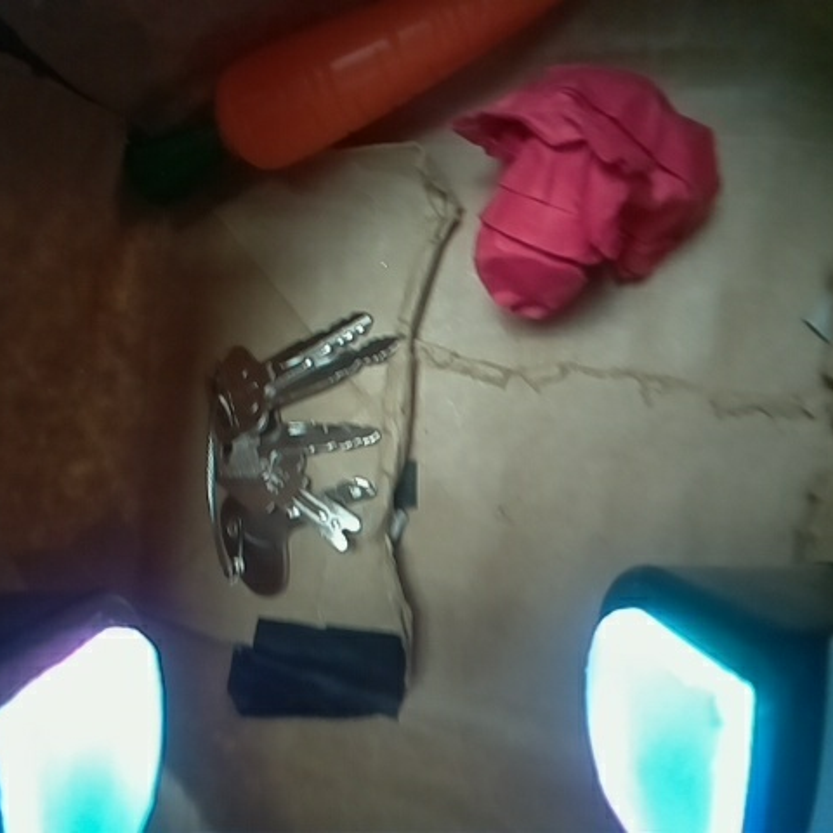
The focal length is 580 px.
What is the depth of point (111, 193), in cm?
16.5
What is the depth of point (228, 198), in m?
0.182
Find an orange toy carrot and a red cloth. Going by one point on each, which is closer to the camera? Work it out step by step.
Orange toy carrot: pixel (318, 85), depth ≈ 14.1 cm
Red cloth: pixel (609, 177), depth ≈ 11.0 cm
Comparison: 11.0 < 14.1
Closer to the camera: red cloth
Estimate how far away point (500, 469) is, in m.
0.155
